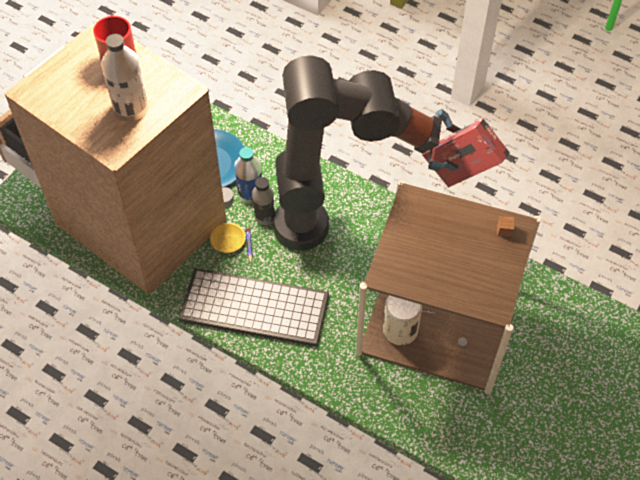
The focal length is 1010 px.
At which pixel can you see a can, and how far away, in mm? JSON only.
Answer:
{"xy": [401, 320], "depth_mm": 2021}

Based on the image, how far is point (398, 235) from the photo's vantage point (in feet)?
6.360

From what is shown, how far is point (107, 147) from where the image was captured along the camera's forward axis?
1846 mm

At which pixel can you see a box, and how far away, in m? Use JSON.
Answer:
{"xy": [469, 152], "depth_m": 2.077}

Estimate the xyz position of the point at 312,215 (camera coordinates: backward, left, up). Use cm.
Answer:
(-219.4, 1.6, 5.3)

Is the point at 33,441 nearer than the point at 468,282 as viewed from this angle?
No

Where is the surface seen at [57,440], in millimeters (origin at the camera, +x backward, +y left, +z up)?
(-2731, 710, -542)

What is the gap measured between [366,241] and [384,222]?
66 millimetres

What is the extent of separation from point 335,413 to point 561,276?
1.936ft

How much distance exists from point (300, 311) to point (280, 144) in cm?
46.7

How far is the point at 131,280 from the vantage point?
86.65 inches

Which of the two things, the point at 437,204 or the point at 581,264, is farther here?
the point at 581,264

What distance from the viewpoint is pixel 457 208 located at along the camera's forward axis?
6.473 feet

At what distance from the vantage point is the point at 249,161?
2214 mm

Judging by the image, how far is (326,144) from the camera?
3.283m

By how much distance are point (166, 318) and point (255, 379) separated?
0.707 m

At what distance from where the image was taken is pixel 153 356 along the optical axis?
286.8 cm

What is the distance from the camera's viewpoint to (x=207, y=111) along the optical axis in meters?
1.963
